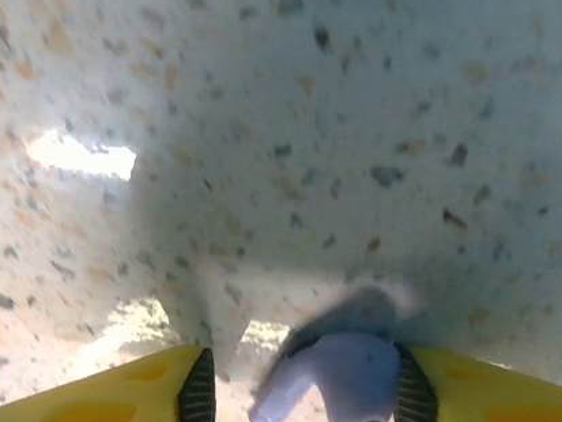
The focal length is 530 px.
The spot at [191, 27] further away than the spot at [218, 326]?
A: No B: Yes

A

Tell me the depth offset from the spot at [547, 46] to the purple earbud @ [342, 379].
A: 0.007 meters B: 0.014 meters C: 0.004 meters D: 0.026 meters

D

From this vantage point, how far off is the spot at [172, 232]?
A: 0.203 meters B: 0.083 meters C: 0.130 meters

B

